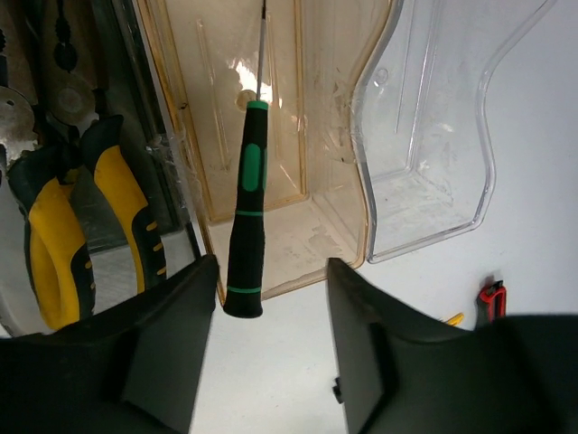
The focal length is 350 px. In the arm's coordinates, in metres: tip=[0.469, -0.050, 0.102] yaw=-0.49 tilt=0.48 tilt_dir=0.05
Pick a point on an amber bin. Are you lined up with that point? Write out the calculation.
Amber bin: pixel (280, 235)
Going straight down, the gripper lands at: (223, 181)
Offset right in the picture ≈ 0.024 m
Offset up in the picture ≈ -0.029 m
Picture right, in the arm's axes = (cos(yaw), sin(yaw)) = (cos(-0.49), sin(-0.49)) = (0.882, -0.471)
Picture up, in the arm's axes = (-sin(yaw), cos(yaw)) = (0.471, 0.882)
Move = offset right * picture right + offset up * picture up = 0.024 * (0.882, -0.471) + (-0.029) * (0.471, 0.882) = (0.008, -0.037) m
Target = tip + move = (0.469, -0.050) + (0.008, -0.037) = (0.477, -0.087) m
Distance to move = sqrt(0.008^2 + (-0.037)^2) = 0.038 m
Lined up (within 0.02 m)? 0.038 >= 0.02, so no
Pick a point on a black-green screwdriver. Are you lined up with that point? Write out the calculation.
Black-green screwdriver: pixel (247, 217)
Going straight down, the gripper lands at: (223, 181)
Offset right in the picture ≈ -0.008 m, ignoring height (the point only appears right of the landing spot because of the viewpoint)
Offset up in the picture ≈ 0.023 m, ignoring height (the point only appears below the landing spot because of the viewpoint)
Picture right, in the arm's axes = (cos(yaw), sin(yaw)) = (cos(-0.49), sin(-0.49)) = (0.882, -0.471)
Picture up, in the arm's axes = (-sin(yaw), cos(yaw)) = (0.471, 0.882)
Move = offset right * picture right + offset up * picture up = -0.008 * (0.882, -0.471) + 0.023 * (0.471, 0.882) = (0.004, 0.024) m
Target = tip + move = (0.469, -0.050) + (0.004, 0.024) = (0.473, -0.026) m
Distance to move = sqrt(0.004^2 + 0.024^2) = 0.024 m
Lined up (within 0.02 m)? 0.024 >= 0.02, so no
